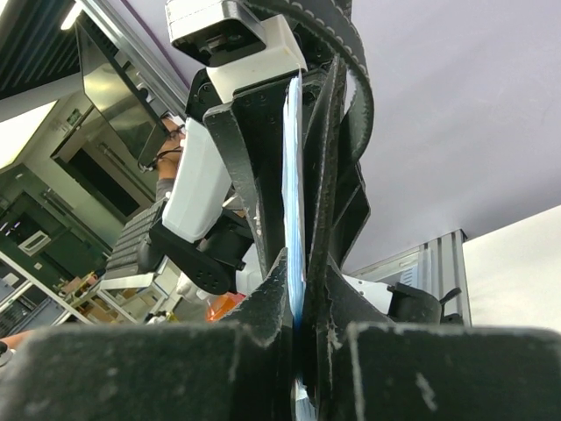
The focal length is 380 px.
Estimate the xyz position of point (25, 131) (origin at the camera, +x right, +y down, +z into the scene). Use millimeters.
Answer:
(-2739, -857, 4295)

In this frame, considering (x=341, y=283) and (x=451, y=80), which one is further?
(x=451, y=80)

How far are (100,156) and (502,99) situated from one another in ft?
15.661

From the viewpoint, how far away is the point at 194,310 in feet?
12.370

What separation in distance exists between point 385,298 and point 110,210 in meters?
4.804

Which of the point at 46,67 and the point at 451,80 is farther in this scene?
the point at 46,67

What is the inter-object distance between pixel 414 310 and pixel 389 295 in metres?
0.033

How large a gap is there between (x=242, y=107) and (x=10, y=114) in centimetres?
460.2

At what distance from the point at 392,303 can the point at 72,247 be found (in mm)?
4852

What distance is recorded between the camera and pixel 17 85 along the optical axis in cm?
391.8

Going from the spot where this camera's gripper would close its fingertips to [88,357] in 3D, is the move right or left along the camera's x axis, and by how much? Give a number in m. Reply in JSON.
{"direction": "left", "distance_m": 0.027}

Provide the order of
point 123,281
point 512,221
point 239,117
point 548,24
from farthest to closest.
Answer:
1. point 123,281
2. point 512,221
3. point 548,24
4. point 239,117

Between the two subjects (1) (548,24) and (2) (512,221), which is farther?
(2) (512,221)

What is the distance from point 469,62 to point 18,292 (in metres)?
3.630

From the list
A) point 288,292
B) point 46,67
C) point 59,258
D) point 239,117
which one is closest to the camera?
point 288,292

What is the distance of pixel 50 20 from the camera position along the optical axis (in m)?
3.457

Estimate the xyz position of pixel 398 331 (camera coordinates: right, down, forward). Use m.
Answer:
(0.011, 0.011, 0.033)

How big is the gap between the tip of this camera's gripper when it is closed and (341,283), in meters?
0.046

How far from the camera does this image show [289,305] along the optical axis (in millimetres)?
92

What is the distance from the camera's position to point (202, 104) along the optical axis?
332 millimetres

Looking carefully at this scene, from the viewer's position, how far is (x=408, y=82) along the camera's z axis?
59.8 cm

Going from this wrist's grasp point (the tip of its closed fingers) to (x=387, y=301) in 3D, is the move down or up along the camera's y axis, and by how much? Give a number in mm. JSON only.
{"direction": "down", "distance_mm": 94}

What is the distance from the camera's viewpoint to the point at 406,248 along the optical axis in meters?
0.785

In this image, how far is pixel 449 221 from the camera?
71.6 cm

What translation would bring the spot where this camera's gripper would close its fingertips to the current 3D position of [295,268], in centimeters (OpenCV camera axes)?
(-0.6, -0.1, -4.5)

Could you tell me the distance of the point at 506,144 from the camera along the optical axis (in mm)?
600

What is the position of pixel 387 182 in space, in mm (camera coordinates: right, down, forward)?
(205, -53, 714)
